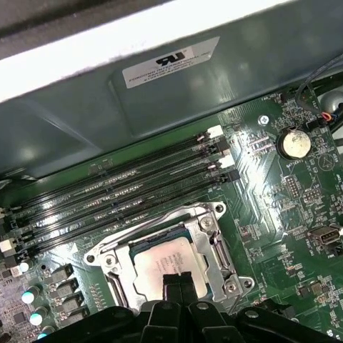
**Give me the depth of the green motherboard near (292, 215).**
20.2 centimeters.

**Which is farther from the spot the photo was taken from, point (194, 92) or point (272, 26)?**
Point (194, 92).

**Where along the depth axis is point (75, 140), counting from the camera?**
13.9 centimeters.

**Checking: how far is point (155, 247) from my camera right now?**
18.5 centimeters.

